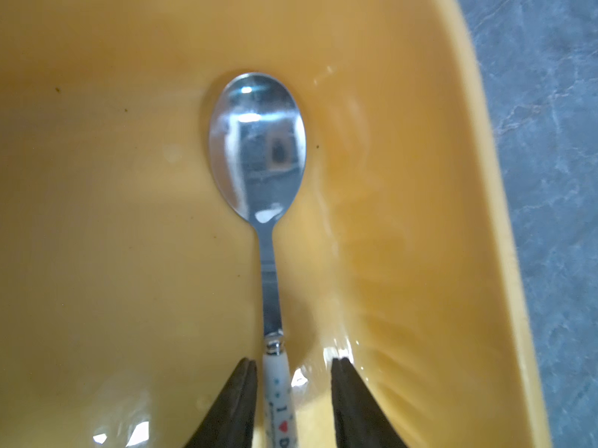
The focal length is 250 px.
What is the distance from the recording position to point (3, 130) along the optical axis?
0.07m

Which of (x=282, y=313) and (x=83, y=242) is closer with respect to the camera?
(x=83, y=242)

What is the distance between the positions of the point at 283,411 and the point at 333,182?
3.33 inches

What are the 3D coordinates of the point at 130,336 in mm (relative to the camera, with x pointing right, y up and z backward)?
(-59, -37, -86)

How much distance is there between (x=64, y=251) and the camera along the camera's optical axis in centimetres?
7.9

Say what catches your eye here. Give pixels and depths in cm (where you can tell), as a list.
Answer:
- spoon (258,147): 9.3 cm
- box (441,194)

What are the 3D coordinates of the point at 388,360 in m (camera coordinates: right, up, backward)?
(0.036, -0.051, -0.101)

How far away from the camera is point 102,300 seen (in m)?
0.08

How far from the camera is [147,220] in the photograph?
8.8 cm

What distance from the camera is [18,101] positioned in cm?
7.3

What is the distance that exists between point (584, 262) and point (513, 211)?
7.9 centimetres

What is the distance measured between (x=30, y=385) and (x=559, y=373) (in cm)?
28.1

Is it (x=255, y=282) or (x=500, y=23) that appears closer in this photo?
(x=255, y=282)

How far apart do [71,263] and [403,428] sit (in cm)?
13.4

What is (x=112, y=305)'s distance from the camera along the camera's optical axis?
8.4cm

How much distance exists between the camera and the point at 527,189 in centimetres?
16.3

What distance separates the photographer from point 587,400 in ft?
0.59
